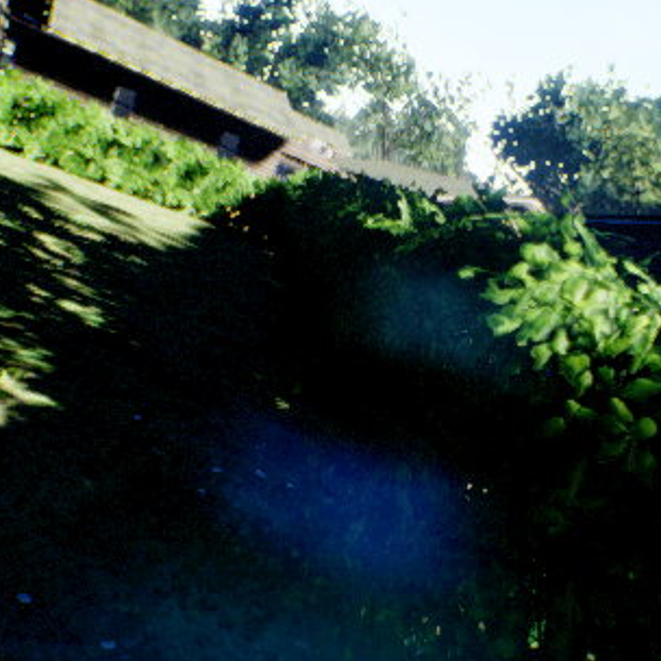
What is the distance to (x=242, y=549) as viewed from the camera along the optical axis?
5377 mm

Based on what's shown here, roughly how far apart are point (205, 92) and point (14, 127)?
40.8 feet

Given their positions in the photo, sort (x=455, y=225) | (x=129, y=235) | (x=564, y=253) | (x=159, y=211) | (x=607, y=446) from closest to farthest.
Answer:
(x=607, y=446) → (x=564, y=253) → (x=455, y=225) → (x=129, y=235) → (x=159, y=211)

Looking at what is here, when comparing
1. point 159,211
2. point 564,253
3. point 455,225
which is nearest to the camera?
point 564,253

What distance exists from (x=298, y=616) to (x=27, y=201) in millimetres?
14653

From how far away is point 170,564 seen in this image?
4.87 meters

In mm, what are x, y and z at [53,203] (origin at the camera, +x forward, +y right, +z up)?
(18037, -6569, 2959)

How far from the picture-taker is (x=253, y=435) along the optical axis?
779 centimetres

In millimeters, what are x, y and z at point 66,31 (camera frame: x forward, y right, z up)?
(32325, -10926, 12415)

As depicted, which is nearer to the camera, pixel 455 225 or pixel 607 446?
pixel 607 446

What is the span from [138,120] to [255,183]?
432 inches

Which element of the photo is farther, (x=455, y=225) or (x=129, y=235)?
(x=129, y=235)

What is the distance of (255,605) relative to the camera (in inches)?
185

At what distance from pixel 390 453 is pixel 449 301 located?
1018mm

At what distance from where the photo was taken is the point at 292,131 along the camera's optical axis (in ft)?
121

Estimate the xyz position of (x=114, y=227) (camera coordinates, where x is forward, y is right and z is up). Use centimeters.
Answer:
(1803, -517, 242)

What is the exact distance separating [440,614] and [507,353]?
1440 mm

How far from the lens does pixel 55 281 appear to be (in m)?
11.1

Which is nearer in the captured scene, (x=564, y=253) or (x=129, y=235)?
(x=564, y=253)

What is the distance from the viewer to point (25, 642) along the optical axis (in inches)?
147

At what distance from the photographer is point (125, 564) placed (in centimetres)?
470

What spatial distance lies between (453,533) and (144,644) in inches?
78.8

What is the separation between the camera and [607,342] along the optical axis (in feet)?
6.80
